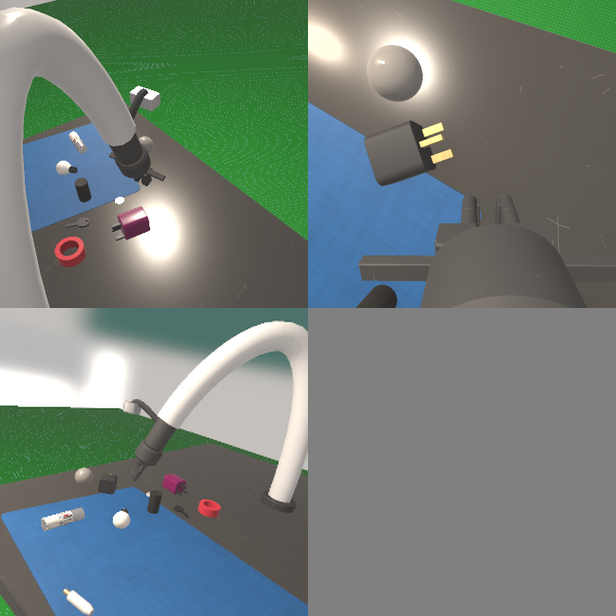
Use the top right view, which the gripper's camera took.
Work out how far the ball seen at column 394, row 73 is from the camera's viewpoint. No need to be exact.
Approximately 15 cm.
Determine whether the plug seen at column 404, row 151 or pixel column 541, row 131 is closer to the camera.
the plug seen at column 404, row 151
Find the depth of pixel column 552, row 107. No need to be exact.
It's 17 cm away.
